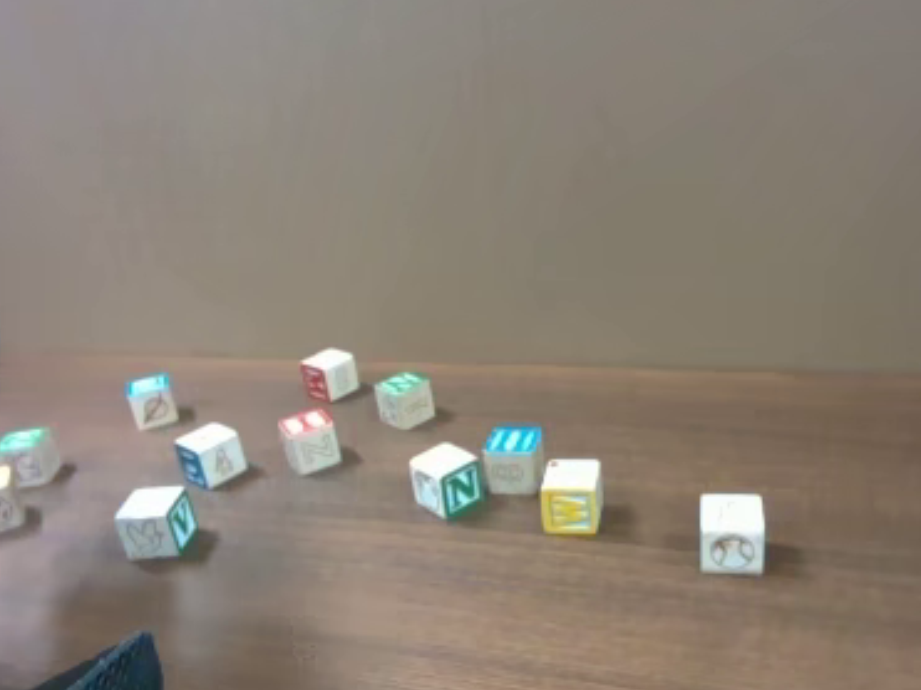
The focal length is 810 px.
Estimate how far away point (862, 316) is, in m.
0.589
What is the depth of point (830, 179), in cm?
55.5
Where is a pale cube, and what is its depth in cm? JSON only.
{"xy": [731, 512], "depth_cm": 39.8}
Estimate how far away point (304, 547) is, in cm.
45.5
